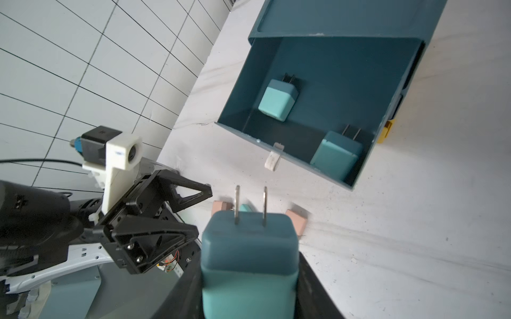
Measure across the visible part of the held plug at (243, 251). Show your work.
Actual size: about 4.1 cm
Edges: (200, 252), (298, 251)
Size in pixels = sqrt((298 - 200)^2 + (252 - 251)^2) = 98 px
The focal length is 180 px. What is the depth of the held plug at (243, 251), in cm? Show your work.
Depth = focal length * actual size / size in pixels = 180 * 4.1 / 98 = 7.5 cm
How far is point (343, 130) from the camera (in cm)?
21.4
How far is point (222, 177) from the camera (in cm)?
49.4
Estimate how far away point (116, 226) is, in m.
0.19
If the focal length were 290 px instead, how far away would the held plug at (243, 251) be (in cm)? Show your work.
Depth = focal length * actual size / size in pixels = 290 * 4.1 / 98 = 12.1 cm
